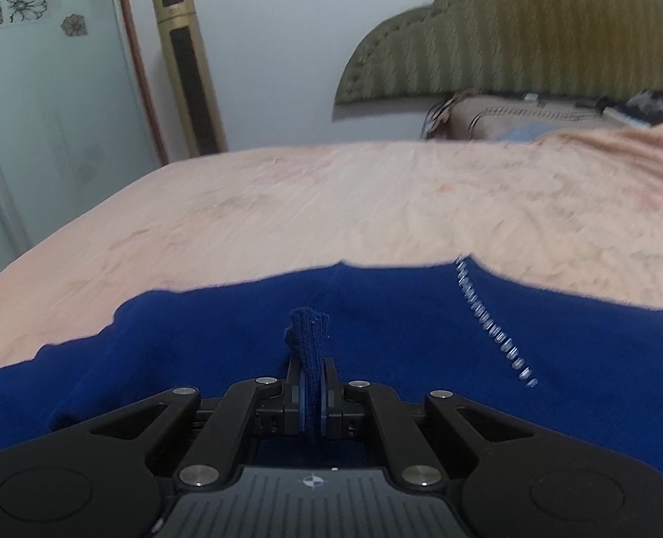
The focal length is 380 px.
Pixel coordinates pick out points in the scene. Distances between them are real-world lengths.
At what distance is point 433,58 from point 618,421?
1.27 metres

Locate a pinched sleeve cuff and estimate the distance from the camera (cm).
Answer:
(309, 329), 12.7 cm

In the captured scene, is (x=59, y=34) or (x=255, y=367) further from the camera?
(x=59, y=34)

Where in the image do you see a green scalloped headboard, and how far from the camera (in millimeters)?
[525, 32], 1002 millimeters

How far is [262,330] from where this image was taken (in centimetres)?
22.7

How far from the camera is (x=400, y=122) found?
4.180 ft

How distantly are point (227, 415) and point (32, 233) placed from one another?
1040 mm

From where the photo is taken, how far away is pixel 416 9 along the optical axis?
1.03 m

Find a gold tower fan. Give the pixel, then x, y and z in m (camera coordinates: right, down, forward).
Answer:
(189, 68), at (-0.433, -0.626, 1.002)

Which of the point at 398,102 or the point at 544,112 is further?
the point at 398,102

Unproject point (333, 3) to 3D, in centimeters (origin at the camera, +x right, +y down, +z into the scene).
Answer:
(1.8, -91.5, 107.7)

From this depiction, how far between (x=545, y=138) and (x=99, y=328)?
0.66 metres

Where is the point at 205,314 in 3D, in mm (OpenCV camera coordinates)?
(-85, 31, 246)

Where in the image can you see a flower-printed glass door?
(11, 88)

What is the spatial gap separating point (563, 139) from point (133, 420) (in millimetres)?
639

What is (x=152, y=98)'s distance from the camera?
4.207 feet

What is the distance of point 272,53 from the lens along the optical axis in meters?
1.18

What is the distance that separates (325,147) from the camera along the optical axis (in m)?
0.60

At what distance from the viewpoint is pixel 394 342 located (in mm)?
206

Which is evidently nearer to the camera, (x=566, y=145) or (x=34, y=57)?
(x=566, y=145)

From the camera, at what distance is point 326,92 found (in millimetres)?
1245
